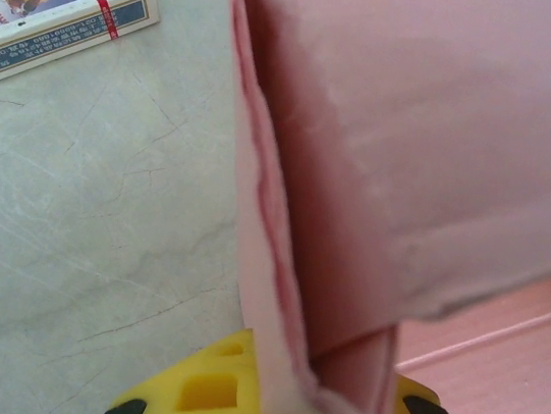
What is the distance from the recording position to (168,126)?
13.9cm

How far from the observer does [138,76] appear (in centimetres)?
14.2

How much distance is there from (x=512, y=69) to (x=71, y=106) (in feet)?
0.583

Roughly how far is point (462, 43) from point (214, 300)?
0.487 ft

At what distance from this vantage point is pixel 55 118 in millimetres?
133

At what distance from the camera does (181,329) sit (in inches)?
4.77

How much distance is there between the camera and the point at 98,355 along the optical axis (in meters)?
0.115

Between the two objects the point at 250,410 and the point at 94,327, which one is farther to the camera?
the point at 94,327

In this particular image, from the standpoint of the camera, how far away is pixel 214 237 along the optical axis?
131 mm

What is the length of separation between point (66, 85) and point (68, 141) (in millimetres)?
22

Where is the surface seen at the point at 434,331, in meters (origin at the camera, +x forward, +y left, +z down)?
(0.133, -0.053, 0.041)

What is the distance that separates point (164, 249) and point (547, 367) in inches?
5.29

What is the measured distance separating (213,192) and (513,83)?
135 millimetres

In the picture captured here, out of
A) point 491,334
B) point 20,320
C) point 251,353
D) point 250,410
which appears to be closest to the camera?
point 250,410

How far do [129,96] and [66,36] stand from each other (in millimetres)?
27

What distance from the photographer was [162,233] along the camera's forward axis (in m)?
0.128

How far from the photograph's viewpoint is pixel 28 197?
124 mm

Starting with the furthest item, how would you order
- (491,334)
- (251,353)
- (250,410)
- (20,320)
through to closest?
1. (491,334)
2. (20,320)
3. (251,353)
4. (250,410)

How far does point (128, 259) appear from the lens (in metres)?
0.124

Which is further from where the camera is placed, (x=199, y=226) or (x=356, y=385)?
(x=199, y=226)

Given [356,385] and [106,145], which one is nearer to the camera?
[356,385]

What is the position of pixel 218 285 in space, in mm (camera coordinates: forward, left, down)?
(127, 18, 25)

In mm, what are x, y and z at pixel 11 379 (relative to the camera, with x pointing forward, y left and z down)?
(110, 74, 48)
